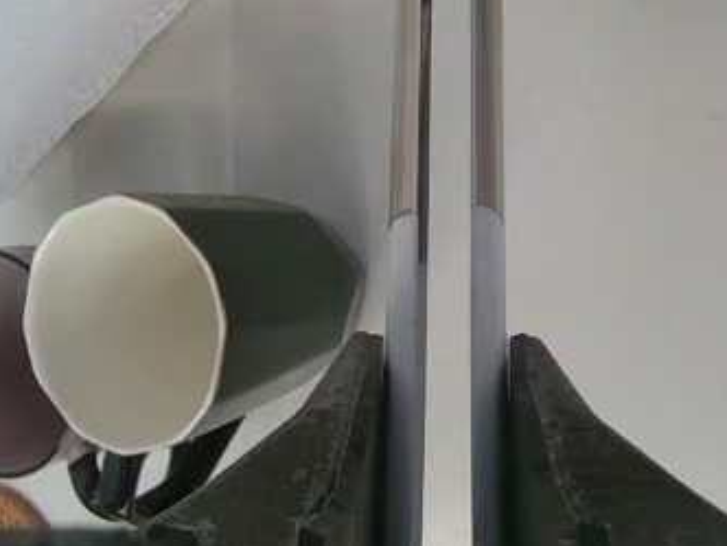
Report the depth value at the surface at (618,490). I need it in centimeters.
8.6 cm
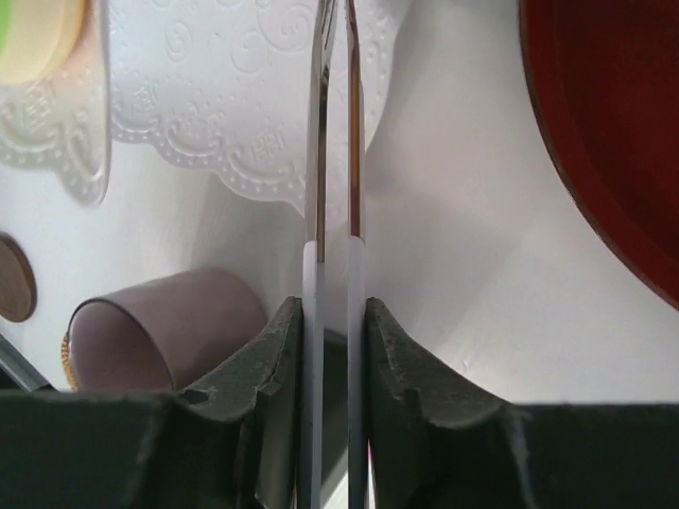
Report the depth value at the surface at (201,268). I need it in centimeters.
31.1 cm
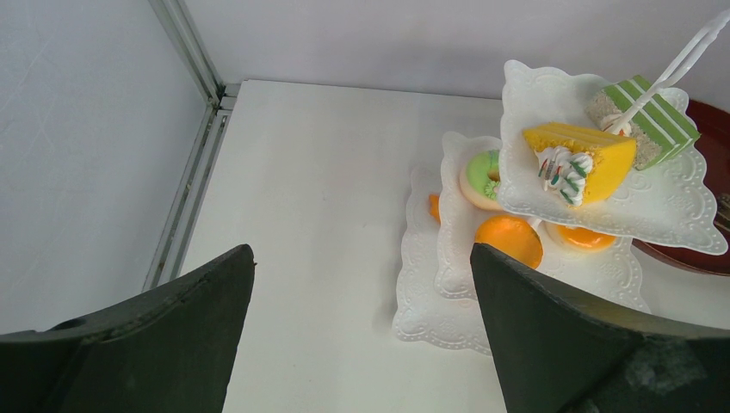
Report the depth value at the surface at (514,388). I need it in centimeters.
10.8 cm
